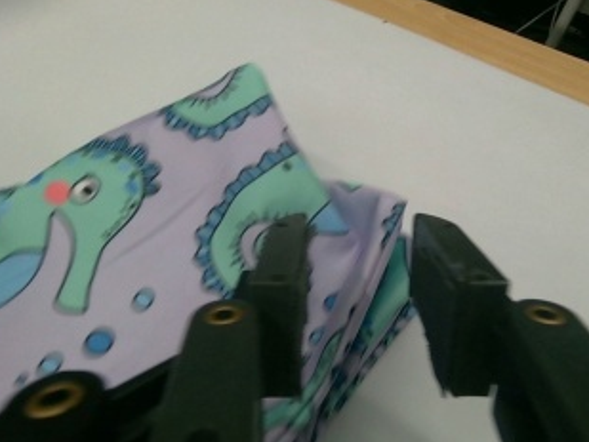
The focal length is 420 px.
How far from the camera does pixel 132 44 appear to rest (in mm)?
255

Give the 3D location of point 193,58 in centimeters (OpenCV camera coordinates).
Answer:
(-5.9, -9.6, 24.8)

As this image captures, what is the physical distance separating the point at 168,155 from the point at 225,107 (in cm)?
2.6

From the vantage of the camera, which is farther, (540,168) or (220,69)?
(220,69)

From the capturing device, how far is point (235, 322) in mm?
69

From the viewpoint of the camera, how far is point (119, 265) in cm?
13.9

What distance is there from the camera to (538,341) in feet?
0.189

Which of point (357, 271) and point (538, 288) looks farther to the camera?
point (538, 288)

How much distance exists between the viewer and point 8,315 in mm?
132

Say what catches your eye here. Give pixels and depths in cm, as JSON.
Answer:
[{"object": "cloth", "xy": [111, 250], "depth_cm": 14.0}]

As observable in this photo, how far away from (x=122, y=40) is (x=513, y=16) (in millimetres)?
1561

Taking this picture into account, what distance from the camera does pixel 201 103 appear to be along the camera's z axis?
15.1 centimetres

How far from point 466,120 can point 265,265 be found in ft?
0.595

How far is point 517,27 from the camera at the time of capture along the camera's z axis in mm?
1415

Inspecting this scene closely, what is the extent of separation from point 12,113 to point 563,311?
24.4 centimetres

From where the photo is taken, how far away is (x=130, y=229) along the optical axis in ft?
0.465

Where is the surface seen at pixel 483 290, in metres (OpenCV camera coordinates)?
(0.033, 0.012, 0.069)

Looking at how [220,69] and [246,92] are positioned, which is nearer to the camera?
[246,92]
